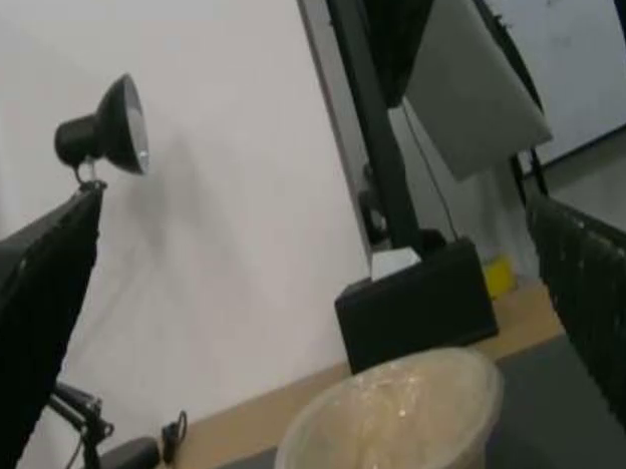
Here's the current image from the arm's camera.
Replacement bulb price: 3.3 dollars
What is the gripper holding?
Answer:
Nothing
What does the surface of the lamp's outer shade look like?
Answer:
Plain, smooth black
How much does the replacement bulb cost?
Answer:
3.3 dollars
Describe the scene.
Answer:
A tilted view shows a workspace with a pale round container near the bottom and dark gripper fingers at the left and right edges. Behind it are a black box-like object, a dark upright post and a large white panel. A black lamp stands out against the white on the left.
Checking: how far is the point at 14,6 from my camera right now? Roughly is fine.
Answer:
94 centimeters
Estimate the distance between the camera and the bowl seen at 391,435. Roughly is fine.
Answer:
42 centimeters
